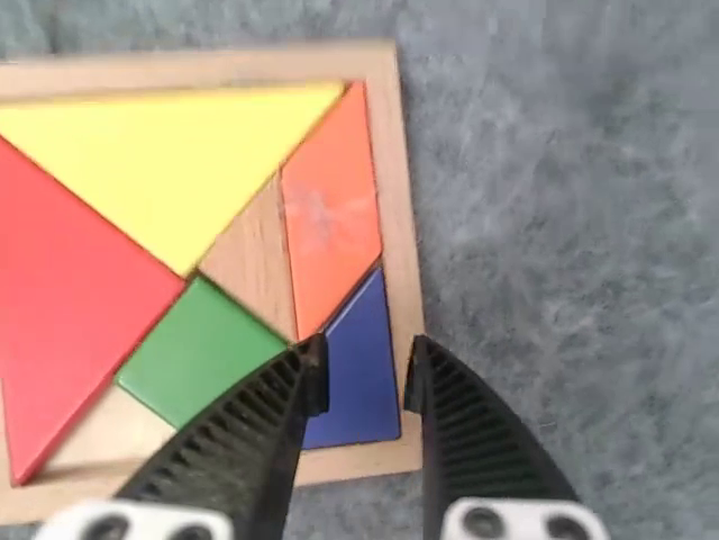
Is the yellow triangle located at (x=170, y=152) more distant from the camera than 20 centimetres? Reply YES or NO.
NO
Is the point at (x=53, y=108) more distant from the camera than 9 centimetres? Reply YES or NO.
YES
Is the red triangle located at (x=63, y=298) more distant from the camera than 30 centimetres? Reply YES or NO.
NO
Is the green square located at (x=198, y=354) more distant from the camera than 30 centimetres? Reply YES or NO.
NO
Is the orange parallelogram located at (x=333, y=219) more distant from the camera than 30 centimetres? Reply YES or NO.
NO
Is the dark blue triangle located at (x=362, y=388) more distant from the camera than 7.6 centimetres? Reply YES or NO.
YES
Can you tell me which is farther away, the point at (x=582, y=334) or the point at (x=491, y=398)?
The point at (x=582, y=334)
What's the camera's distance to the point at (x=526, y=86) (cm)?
~15.6 centimetres
